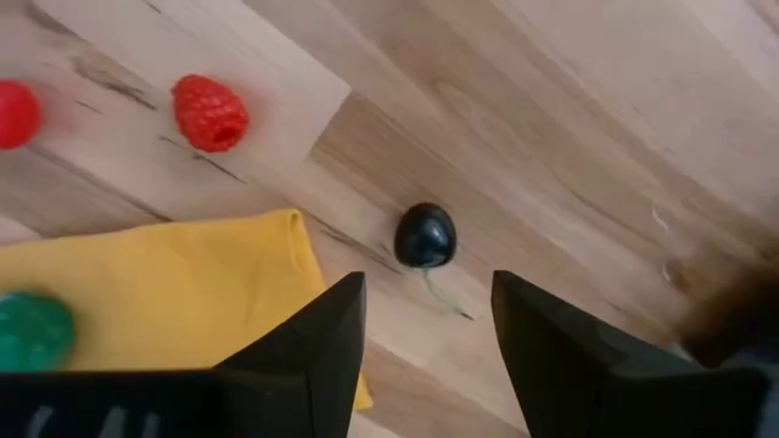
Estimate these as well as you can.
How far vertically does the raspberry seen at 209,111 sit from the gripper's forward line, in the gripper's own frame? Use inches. Up: 1.7 in.
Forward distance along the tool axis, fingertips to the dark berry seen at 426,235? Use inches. Roughly 1.6 in.
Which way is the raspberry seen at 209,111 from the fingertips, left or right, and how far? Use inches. Left: 2.8 in.
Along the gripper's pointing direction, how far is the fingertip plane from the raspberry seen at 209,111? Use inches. Roughly 1.5 in.
